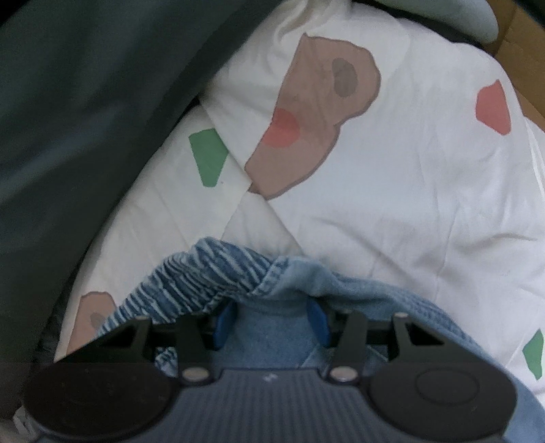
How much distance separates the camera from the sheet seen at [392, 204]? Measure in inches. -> 7.0 in or so.
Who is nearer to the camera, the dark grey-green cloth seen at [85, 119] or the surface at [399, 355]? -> The surface at [399, 355] is nearer.
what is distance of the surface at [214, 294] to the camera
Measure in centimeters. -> Around 14.5 cm.
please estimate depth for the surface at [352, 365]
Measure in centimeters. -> It's 6.2 cm away.
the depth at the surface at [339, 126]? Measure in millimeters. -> Roughly 189 mm.
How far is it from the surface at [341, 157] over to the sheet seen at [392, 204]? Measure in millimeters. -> Just about 54 mm.
